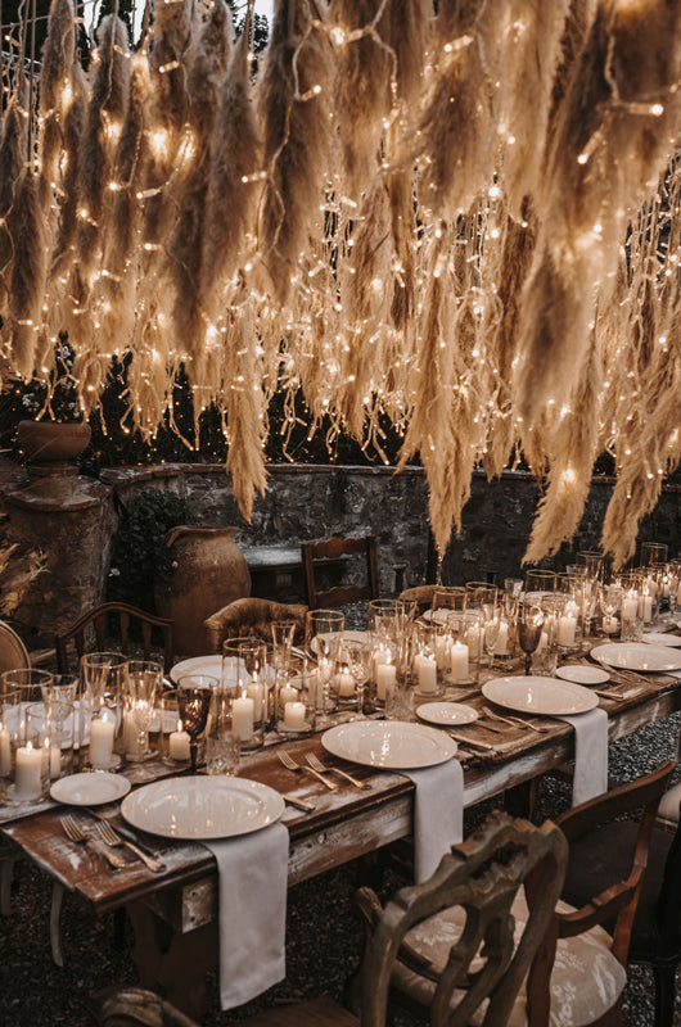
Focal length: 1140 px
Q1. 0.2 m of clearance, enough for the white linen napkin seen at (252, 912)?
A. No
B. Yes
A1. B.

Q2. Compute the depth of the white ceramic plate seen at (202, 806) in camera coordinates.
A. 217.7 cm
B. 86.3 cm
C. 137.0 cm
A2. A.

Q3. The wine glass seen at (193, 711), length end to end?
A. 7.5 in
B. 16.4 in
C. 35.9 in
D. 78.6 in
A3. A.

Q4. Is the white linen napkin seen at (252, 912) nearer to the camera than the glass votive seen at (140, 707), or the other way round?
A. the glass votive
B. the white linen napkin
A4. B.

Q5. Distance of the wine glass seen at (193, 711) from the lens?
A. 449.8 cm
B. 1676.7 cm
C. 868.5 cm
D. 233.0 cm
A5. D.

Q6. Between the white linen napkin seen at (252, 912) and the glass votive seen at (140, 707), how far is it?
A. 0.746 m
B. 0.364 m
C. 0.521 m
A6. C.

